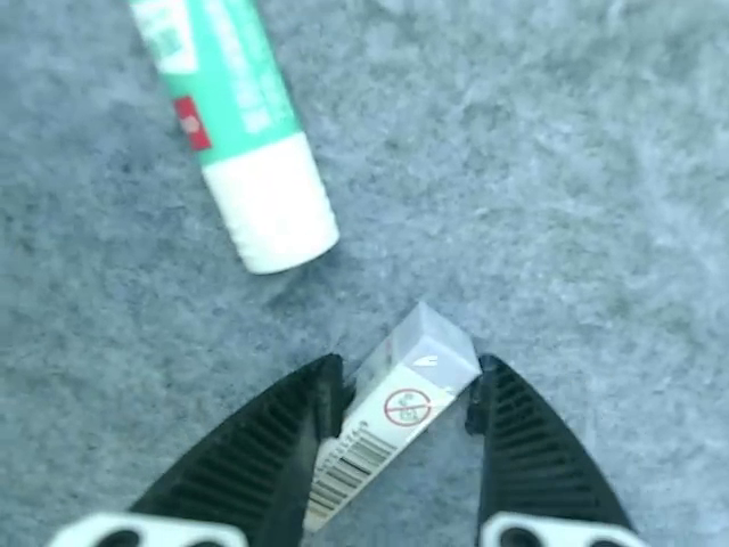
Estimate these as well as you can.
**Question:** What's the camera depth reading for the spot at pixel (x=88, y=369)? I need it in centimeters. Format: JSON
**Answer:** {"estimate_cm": 12.6}

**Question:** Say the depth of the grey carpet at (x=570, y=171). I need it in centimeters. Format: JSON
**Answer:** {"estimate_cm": 10.4}

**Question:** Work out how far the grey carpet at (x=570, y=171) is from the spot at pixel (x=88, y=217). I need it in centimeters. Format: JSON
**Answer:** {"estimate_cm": 10.2}

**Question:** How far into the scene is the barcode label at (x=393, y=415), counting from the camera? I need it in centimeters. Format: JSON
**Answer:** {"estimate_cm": 10.9}

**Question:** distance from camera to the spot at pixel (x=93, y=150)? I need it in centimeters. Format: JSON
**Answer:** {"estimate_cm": 10.5}

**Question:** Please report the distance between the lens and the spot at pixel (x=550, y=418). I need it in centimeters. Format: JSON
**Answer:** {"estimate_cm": 10.0}

